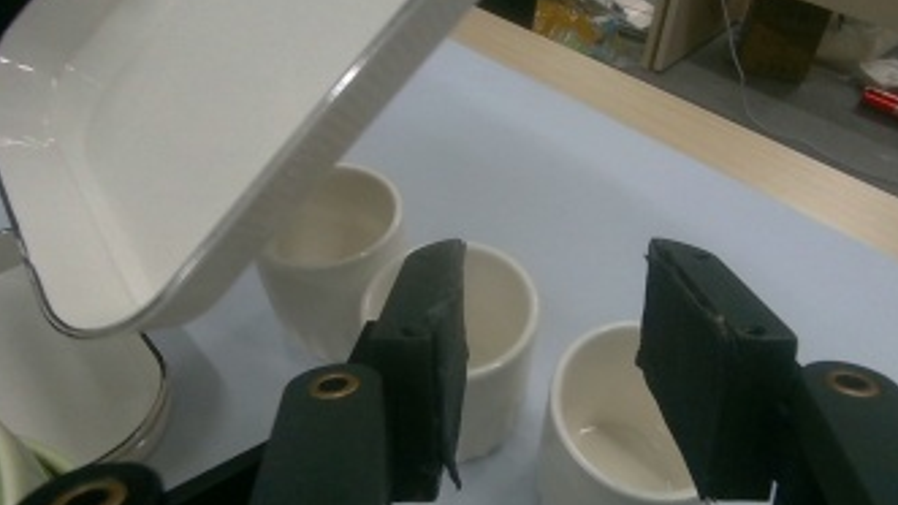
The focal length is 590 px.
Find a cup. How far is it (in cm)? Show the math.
Location: (340, 237)
Edge pixels: (288, 335), (374, 172)
Size in the image = sqrt((374 - 288)^2 + (335 - 172)^2) = 184 px
True size ≈ 7.9 cm
Depth = focal length * true size / size in the image = 590 * 7.9 / 184 = 25.3 cm
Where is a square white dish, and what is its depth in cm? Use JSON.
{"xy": [128, 74], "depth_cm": 22.7}
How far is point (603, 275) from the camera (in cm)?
31.2
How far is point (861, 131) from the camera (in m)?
1.626
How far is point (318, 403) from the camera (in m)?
0.066
